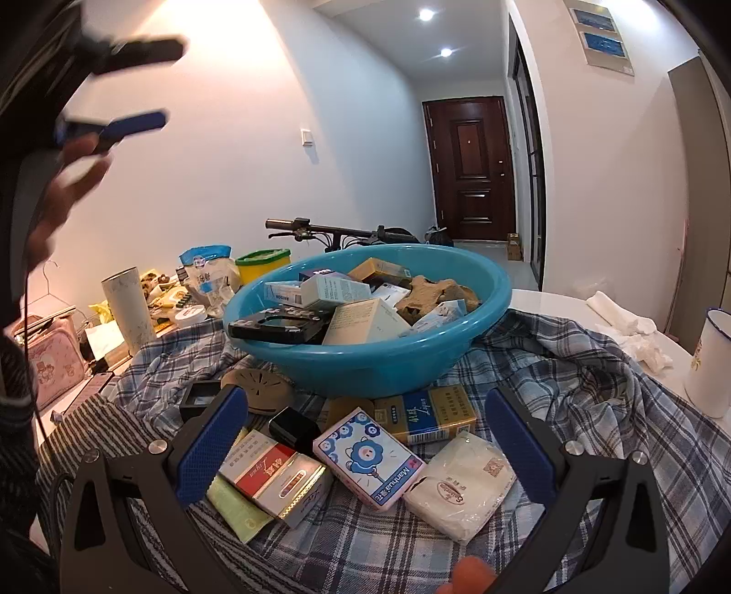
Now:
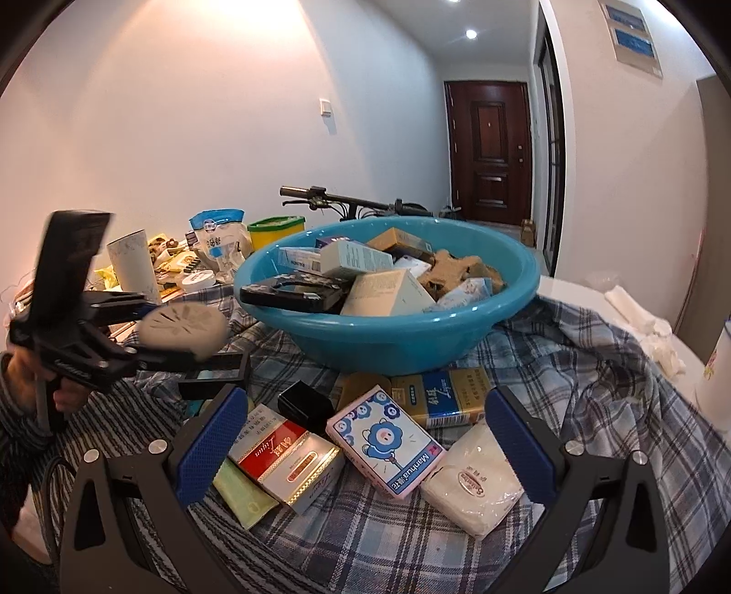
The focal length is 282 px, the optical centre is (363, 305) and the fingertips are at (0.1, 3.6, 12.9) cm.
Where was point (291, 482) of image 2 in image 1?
[282, 498]
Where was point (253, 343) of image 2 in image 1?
[244, 374]
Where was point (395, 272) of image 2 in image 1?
[370, 302]
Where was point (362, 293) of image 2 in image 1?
[340, 323]
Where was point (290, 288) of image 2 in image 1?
[274, 322]
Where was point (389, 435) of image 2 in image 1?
[370, 451]
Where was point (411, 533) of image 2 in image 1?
[398, 542]
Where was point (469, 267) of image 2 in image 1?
[444, 289]
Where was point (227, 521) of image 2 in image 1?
[226, 536]
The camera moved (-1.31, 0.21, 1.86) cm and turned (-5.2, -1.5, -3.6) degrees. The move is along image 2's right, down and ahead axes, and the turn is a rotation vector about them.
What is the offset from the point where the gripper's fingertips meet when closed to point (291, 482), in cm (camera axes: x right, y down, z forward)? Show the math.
Same point in image 1: (282, 498)
Lens distortion: too large to triangulate
Depth ≈ 15.0 cm
Right of the camera ≈ -4.6 cm
Down from the camera ≈ 11.3 cm
From the fingertips = (right, down, depth) - fingertips = (-4.6, 11.3, 15.0) - (0.1, 3.6, 12.9) = (-4.7, 7.7, 2.1) cm
Between the fingers? no
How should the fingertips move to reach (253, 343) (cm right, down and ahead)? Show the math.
Same point in image 1: (244, 374)
Lens distortion: small
Corrected for the turn = (244, 374) rotated by (5.2, 1.5, 3.6) degrees = (251, 340)
Disparity in y = 340 - 343 = -3 px, too small to triangulate
Depth ≈ 32.7 cm
Right of the camera ≈ -13.6 cm
Down from the camera ≈ 4.8 cm
From the fingertips = (right, down, depth) - fingertips = (-13.6, 4.8, 32.7) - (0.1, 3.6, 12.9) = (-13.7, 1.2, 19.8) cm
Between the fingers? no
